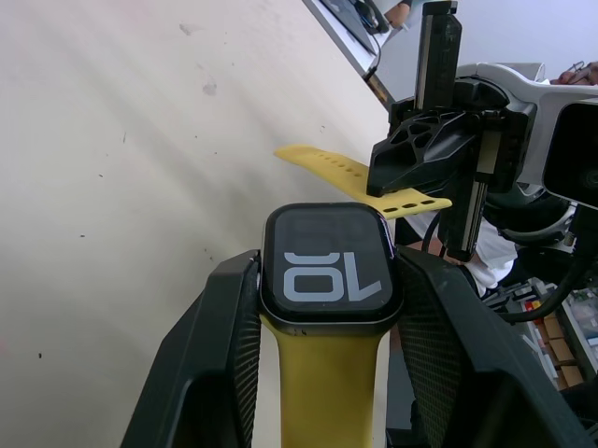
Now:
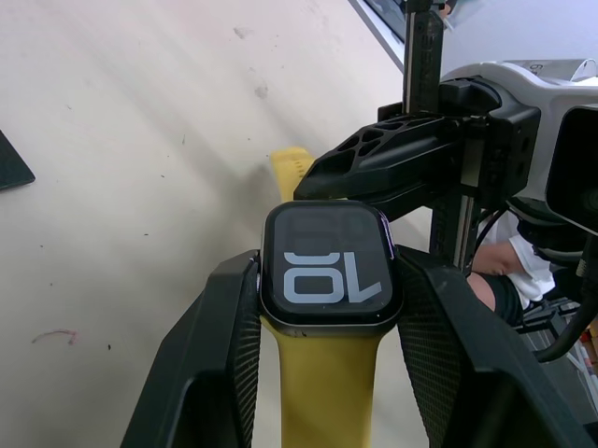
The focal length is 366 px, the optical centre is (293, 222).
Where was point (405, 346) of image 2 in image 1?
on the gripper
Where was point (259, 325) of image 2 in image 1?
on the gripper
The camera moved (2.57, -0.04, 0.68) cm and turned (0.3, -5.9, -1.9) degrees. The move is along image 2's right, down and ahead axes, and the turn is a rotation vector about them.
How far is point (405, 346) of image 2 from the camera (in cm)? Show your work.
In image 1: it moves with the camera, so can't triangulate
Estimated depth: about 8.9 cm
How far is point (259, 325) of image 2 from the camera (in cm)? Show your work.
In image 1: it moves with the camera, so can't triangulate
Estimated depth: about 9.0 cm
